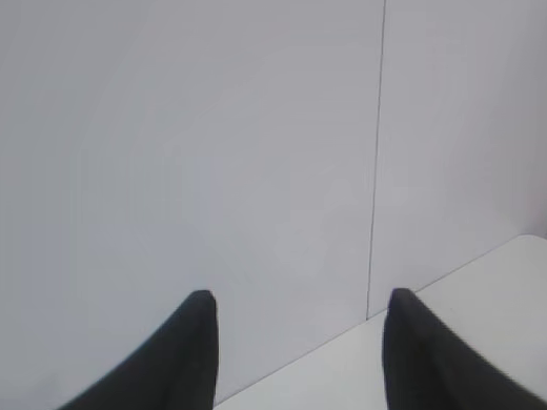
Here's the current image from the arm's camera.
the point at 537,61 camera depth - 561 millimeters
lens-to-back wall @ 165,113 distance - 346 millimeters
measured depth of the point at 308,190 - 451 millimeters
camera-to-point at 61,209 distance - 334 millimeters
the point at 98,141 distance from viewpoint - 329 millimeters
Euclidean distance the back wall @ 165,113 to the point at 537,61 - 434 millimeters
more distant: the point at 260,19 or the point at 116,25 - The point at 260,19
